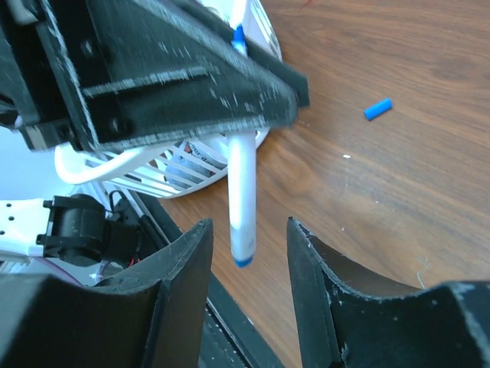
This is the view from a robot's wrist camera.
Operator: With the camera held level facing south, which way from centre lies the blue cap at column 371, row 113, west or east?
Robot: West.
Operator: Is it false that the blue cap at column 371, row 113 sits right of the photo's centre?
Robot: No.
